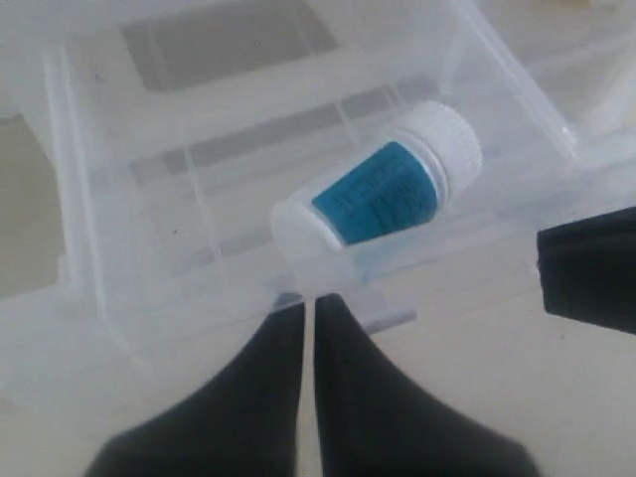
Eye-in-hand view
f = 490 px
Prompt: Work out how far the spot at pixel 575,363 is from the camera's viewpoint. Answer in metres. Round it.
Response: 0.32 metres

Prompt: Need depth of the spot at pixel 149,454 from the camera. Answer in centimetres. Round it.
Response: 5 centimetres

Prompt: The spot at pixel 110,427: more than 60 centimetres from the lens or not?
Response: no

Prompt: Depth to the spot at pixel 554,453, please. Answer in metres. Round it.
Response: 0.28 metres

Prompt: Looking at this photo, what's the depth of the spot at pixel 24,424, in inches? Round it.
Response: 11 inches

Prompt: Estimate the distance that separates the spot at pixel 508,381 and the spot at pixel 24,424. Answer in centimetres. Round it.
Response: 29 centimetres

